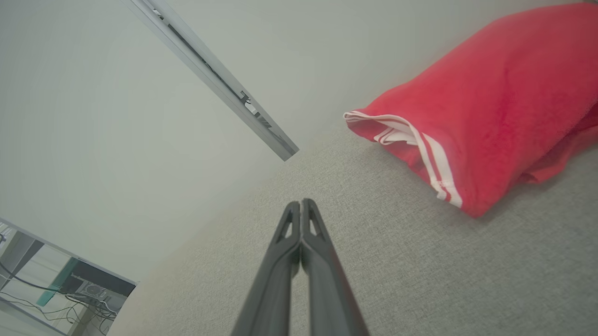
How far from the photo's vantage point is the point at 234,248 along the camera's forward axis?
36.6cm

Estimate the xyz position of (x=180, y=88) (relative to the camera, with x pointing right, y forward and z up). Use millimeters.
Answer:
(-345, 690, 231)

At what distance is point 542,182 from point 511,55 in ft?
0.342

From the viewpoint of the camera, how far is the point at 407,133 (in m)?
0.220

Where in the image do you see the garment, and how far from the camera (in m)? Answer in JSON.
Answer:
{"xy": [487, 107], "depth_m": 0.176}

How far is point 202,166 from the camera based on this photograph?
809 mm

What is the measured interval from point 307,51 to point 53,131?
0.821 metres

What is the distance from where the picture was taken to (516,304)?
13.0cm

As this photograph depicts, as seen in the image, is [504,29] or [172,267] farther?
[172,267]

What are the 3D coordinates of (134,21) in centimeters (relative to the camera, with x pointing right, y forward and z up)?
(-42.0, 60.4, 37.5)

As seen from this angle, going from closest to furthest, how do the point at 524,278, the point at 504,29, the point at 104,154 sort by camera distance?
the point at 524,278 → the point at 504,29 → the point at 104,154

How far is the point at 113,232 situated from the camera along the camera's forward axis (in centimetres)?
91.1

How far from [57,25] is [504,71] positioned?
0.927 m

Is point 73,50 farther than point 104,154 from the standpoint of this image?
No

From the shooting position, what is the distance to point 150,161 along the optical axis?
784 millimetres

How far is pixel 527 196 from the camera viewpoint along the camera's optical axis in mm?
165

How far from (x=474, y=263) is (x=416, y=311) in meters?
0.054

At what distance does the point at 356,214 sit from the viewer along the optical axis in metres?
0.251
